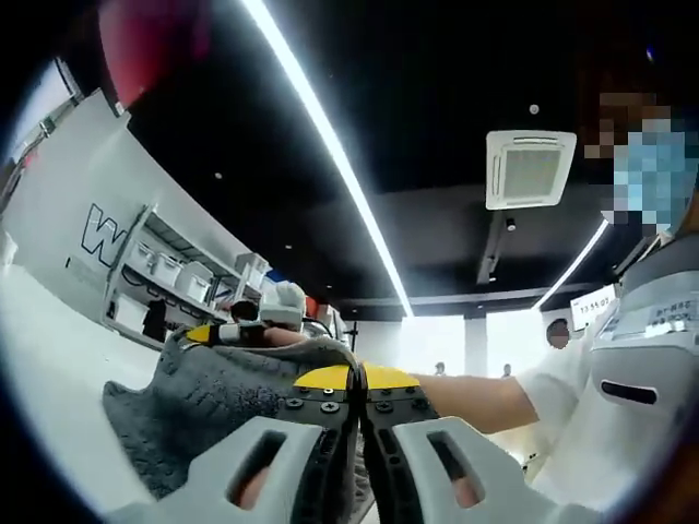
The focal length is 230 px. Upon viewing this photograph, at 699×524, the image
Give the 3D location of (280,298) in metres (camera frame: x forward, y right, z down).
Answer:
(0.348, -0.114, 0.059)

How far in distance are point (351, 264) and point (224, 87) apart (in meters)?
3.509

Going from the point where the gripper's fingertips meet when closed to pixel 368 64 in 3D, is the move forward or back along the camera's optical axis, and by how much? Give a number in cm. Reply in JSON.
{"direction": "forward", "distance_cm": 145.6}

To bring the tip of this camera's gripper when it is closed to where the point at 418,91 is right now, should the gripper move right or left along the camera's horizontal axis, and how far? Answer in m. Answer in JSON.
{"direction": "right", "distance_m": 0.637}

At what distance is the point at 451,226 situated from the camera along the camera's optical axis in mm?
3229

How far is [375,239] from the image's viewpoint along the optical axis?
116.49 inches

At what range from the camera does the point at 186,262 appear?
238.2 centimetres

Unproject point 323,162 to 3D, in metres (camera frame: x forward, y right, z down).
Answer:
(2.481, -0.336, -1.141)

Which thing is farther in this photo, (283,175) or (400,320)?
(400,320)

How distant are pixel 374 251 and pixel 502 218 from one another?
2162mm

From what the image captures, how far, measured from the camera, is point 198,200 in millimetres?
2693

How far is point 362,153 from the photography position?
2465mm

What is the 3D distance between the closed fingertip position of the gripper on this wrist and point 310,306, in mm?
4974

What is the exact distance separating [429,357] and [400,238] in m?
3.309

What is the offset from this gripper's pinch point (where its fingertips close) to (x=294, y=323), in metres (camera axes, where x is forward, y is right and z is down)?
(0.215, -0.088, 0.046)

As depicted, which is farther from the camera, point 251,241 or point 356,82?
point 251,241

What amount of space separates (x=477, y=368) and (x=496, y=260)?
2815 millimetres

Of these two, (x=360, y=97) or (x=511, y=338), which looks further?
(x=511, y=338)

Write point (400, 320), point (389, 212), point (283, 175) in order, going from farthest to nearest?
point (400, 320), point (389, 212), point (283, 175)

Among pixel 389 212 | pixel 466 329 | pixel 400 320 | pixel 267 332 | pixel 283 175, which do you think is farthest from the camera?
pixel 400 320

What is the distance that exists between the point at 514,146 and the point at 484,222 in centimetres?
172.8

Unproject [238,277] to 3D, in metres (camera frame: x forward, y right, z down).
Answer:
(2.673, -1.447, 0.211)

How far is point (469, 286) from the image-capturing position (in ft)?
15.289

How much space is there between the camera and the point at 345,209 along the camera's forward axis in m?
3.102

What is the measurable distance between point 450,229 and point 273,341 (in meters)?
3.434

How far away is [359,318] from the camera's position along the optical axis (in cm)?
632.0

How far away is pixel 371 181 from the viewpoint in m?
2.792
